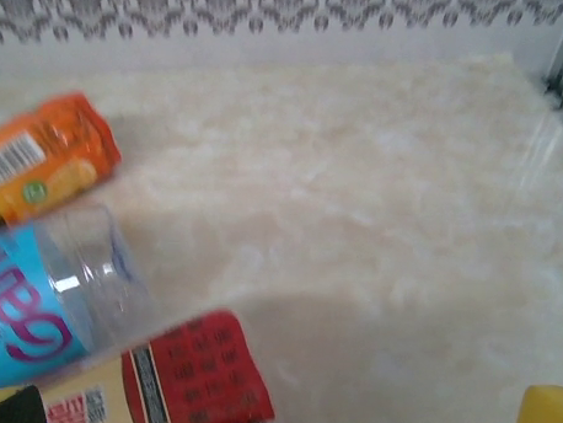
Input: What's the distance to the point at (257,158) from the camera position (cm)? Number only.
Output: 37.1
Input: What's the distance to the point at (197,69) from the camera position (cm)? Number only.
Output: 46.9
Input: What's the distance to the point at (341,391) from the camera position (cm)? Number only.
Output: 23.6
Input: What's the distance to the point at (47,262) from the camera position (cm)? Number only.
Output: 20.9
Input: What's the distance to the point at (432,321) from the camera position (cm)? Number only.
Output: 26.4
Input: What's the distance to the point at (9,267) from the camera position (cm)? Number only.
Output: 20.5
